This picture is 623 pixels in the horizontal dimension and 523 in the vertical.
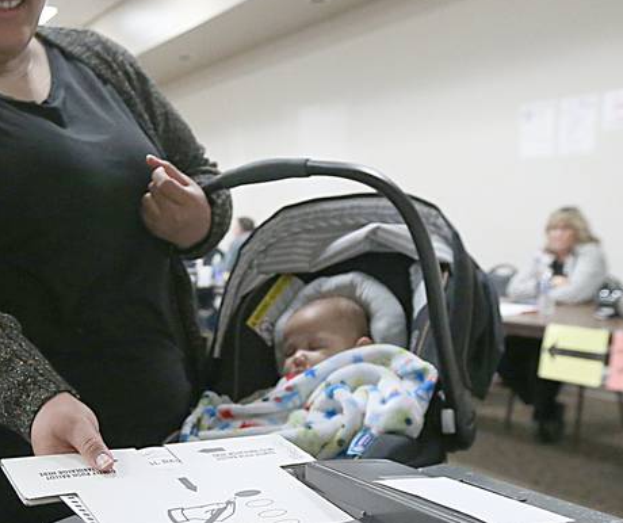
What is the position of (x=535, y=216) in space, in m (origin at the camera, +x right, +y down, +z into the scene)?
(1.35, -0.27, 5.17)

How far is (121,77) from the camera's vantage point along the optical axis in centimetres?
114

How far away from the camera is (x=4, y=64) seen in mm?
988

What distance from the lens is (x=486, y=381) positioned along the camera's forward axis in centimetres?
137

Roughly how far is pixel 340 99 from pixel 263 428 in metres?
5.86

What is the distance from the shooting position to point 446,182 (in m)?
5.78

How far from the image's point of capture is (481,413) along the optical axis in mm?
4646

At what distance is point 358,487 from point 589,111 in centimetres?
452

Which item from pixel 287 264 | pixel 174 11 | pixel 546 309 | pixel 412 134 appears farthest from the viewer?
pixel 174 11

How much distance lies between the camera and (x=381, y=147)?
6.33 metres

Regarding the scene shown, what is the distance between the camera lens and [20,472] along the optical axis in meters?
0.63

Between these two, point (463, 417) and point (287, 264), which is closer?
point (463, 417)

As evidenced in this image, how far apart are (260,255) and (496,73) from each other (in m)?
4.25

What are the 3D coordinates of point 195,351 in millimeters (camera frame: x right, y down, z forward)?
(-170, 132, 1220)

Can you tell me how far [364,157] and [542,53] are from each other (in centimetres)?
175

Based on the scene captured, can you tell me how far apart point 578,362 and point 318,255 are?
1686 millimetres

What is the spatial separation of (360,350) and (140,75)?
501 millimetres

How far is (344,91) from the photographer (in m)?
6.70

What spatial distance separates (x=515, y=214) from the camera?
529 centimetres

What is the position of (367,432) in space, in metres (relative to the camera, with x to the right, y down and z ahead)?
(0.07, 0.21, 1.01)

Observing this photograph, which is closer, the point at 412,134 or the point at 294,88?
the point at 412,134

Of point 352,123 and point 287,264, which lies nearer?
point 287,264

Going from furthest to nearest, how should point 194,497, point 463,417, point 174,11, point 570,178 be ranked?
1. point 174,11
2. point 570,178
3. point 463,417
4. point 194,497
